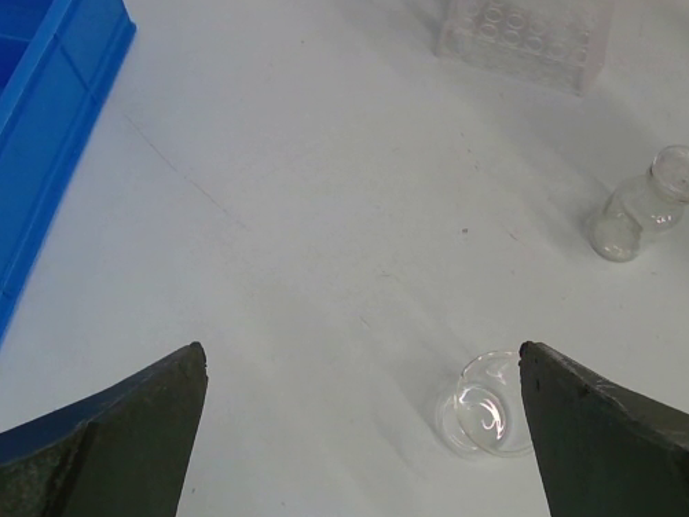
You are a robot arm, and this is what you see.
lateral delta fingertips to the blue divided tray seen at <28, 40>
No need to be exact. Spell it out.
Twenty-three centimetres left
